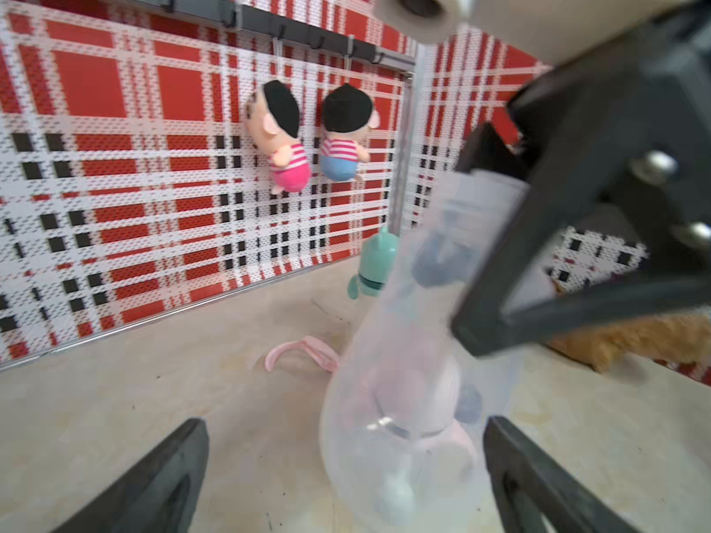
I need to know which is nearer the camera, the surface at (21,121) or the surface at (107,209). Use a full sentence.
Of the surface at (21,121) and the surface at (107,209), nearest the camera position is the surface at (21,121).
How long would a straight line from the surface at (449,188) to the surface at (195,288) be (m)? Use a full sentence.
Going straight from the surface at (449,188) to the surface at (195,288) covers 0.629 m.
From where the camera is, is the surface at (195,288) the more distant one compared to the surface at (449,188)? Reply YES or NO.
YES
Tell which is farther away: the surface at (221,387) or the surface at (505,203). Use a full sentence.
Of the surface at (221,387) and the surface at (505,203), the one sitting further away is the surface at (221,387).
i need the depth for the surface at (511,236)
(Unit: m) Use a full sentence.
The z-distance from the camera to the surface at (511,236) is 0.087 m.
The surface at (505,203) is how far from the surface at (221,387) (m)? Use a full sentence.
A straight line from the surface at (221,387) to the surface at (505,203) would be 0.418 m long.
